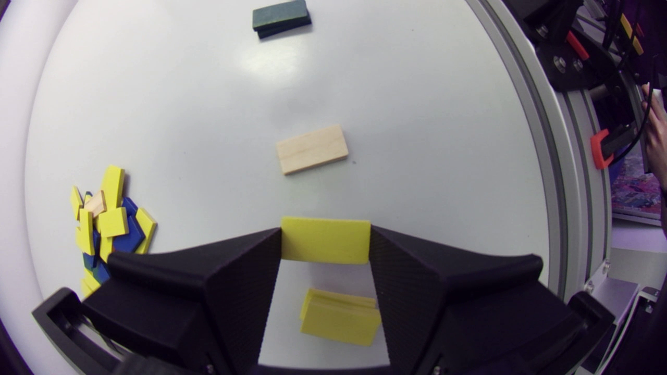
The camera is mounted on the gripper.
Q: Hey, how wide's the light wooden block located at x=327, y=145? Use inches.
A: Around 0.8 inches.
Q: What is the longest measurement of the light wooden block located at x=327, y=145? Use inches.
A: Around 1.5 inches.
